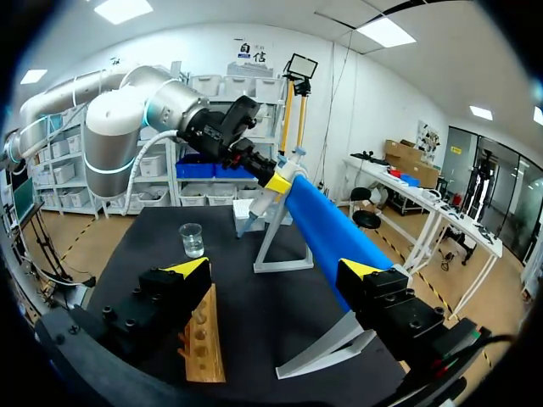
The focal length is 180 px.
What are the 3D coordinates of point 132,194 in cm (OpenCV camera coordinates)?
(-169.4, -3.8, 163.8)

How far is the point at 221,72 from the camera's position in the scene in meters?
1.790

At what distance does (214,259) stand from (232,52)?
7.932 ft

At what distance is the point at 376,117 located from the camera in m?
2.521

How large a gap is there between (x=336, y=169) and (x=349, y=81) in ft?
4.804

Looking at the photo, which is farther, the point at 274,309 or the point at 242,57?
the point at 242,57

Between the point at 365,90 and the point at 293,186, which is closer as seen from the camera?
the point at 293,186

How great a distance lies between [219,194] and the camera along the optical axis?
2.049m

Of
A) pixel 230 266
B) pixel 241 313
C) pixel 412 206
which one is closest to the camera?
pixel 241 313

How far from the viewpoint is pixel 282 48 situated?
5.917 feet

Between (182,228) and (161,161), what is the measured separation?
5.534 ft

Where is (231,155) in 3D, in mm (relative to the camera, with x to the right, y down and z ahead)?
(-65, -63, 255)

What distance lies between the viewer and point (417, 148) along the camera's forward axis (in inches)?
116.62

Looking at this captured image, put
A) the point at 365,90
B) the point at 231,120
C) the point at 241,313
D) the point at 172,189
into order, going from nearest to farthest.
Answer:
the point at 231,120
the point at 241,313
the point at 172,189
the point at 365,90

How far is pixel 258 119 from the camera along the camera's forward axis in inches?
63.40

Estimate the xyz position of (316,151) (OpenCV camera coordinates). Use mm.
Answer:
(600, -681, 2517)

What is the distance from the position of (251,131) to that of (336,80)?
5.379ft

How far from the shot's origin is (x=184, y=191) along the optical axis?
1.959 meters

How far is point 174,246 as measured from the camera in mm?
488

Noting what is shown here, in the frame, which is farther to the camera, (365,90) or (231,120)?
(365,90)

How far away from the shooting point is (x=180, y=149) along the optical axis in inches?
76.34

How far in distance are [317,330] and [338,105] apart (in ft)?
9.052

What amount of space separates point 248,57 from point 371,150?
246.8 centimetres
